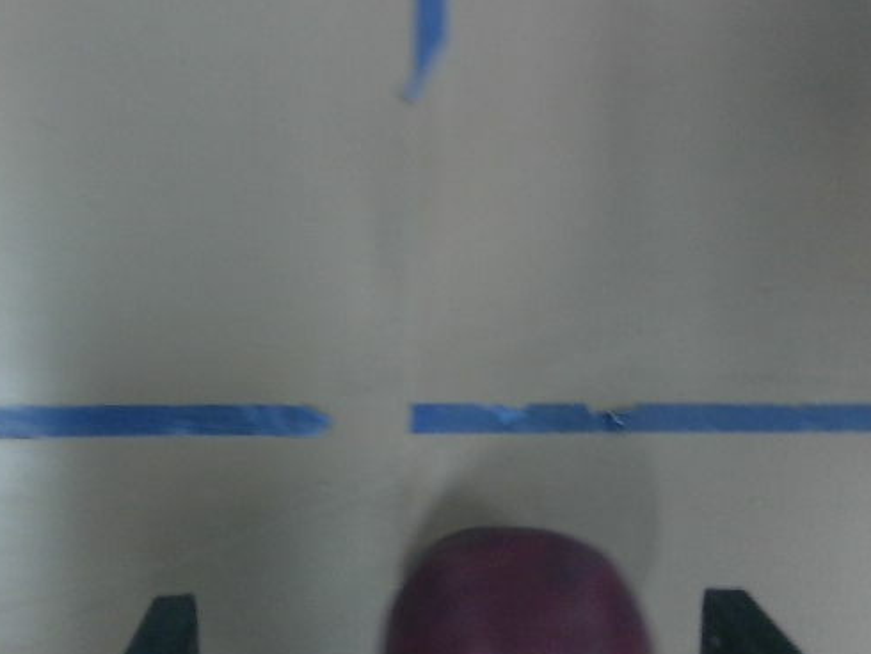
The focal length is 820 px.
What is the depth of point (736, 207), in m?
0.27
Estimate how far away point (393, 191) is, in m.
0.26
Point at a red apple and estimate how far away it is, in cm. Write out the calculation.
Pixel: (514, 630)
Endpoints: (386, 632), (646, 632)
Size in pixels = 646 - 386 = 260 px
Actual size ≈ 7.2 cm
Depth = focal length * actual size / size in pixels = 820 * 7.2 / 260 = 22.7 cm
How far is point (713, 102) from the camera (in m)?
0.26
